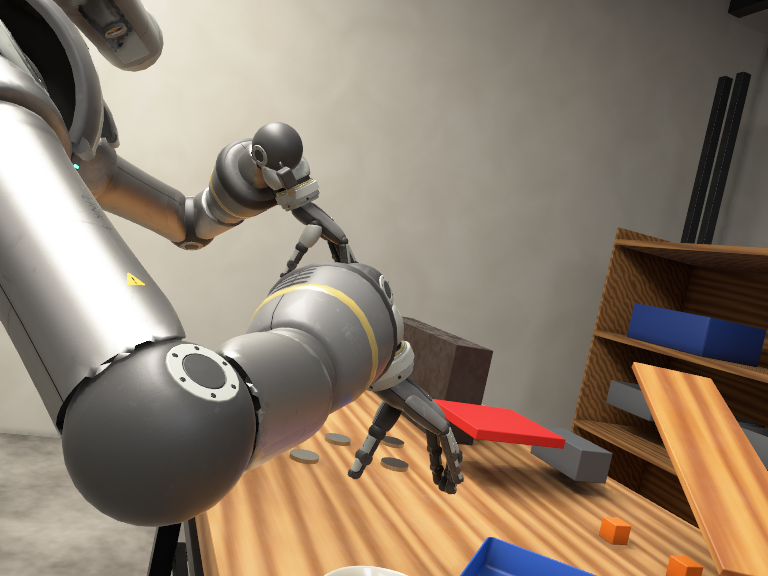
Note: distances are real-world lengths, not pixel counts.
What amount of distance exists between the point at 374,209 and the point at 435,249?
42.3cm

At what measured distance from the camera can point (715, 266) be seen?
321.5 cm

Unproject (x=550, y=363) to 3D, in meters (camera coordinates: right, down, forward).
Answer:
(1.023, 0.464, 3.895)

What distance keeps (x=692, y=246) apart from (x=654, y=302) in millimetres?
639

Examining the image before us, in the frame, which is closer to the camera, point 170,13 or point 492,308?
point 170,13

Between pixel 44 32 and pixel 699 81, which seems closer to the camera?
pixel 44 32

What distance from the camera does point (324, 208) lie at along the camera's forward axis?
129.52 inches

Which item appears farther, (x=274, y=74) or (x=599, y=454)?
(x=274, y=74)

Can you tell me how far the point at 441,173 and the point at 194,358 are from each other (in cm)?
327.1

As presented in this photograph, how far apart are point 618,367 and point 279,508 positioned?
9.043 ft

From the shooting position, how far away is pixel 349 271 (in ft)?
1.698

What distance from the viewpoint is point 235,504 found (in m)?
0.896

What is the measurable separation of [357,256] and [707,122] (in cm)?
252.2

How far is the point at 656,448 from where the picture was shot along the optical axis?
9.637 feet

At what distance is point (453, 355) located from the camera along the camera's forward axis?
145.2cm

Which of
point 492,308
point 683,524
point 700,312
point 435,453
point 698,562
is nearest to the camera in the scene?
point 435,453

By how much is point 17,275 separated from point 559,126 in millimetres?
3724

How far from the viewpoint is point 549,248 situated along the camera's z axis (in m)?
3.798

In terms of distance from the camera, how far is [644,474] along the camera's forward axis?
344.6 centimetres

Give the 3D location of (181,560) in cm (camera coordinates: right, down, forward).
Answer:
(-52.7, 70.9, 164.8)

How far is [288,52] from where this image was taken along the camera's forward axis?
313.7 cm

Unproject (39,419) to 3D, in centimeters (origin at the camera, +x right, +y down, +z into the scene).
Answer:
(-159.4, 60.9, 293.3)

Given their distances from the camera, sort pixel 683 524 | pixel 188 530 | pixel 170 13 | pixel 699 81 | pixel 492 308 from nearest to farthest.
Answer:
1. pixel 188 530
2. pixel 683 524
3. pixel 170 13
4. pixel 492 308
5. pixel 699 81
